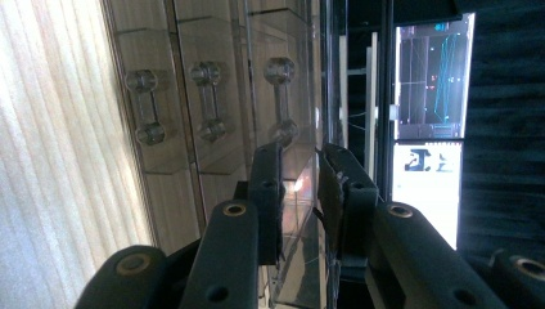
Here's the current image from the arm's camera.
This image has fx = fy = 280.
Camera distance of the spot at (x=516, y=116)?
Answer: 5.4 feet
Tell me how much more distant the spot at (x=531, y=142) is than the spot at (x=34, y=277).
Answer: 5.1 feet
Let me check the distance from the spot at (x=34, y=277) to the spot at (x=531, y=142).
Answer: 7.4 feet
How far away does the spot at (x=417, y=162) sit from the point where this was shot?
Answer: 5.0 feet
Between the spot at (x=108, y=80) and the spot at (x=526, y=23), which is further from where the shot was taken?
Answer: the spot at (x=526, y=23)
